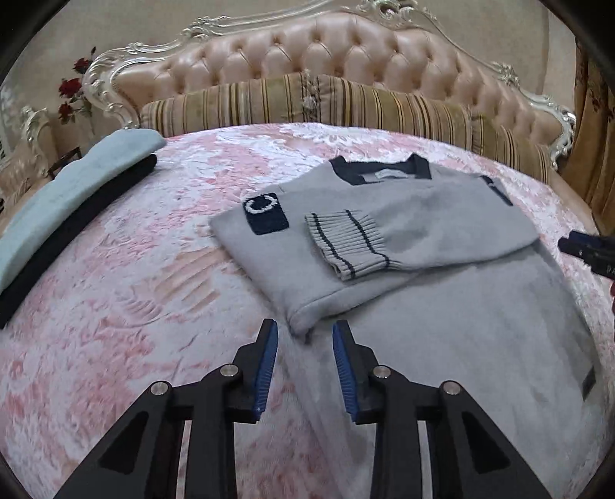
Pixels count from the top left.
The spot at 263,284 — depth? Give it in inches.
about 6.0 in
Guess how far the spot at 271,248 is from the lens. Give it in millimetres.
about 163 mm
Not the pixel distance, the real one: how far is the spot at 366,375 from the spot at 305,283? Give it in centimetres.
about 7.4 cm
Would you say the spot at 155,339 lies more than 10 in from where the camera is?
no
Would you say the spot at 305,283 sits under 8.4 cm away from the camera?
no
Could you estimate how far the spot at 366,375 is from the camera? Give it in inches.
about 3.1 in
